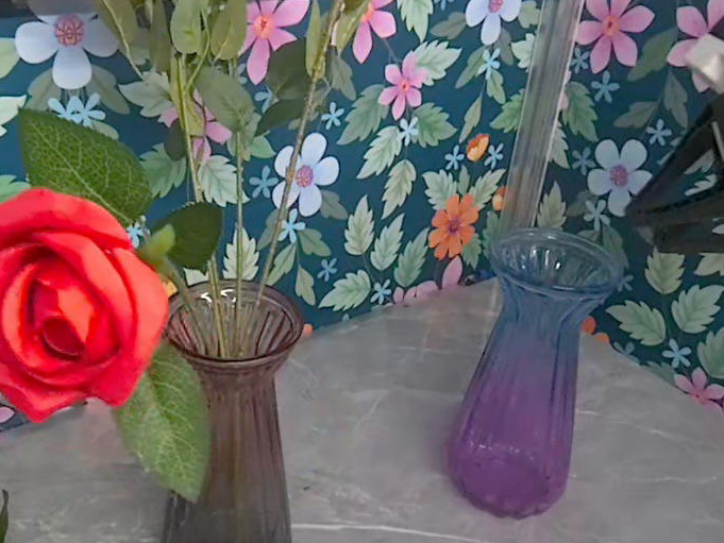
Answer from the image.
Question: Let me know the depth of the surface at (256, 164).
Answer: About 743 mm

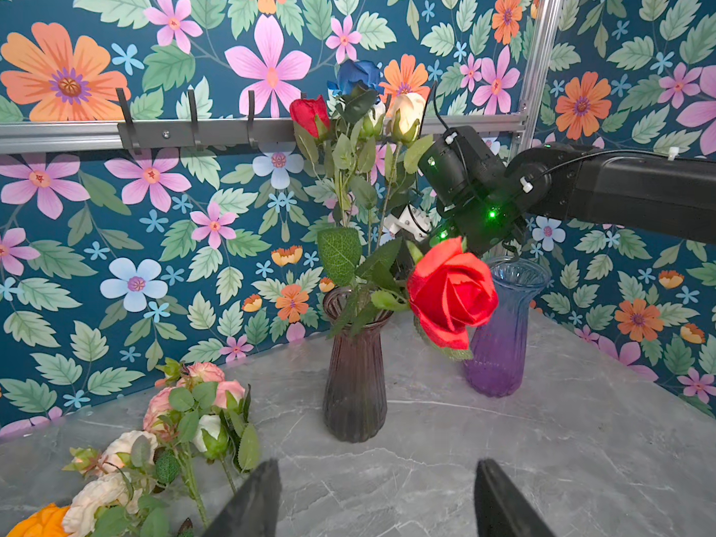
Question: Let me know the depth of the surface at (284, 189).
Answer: About 625 mm

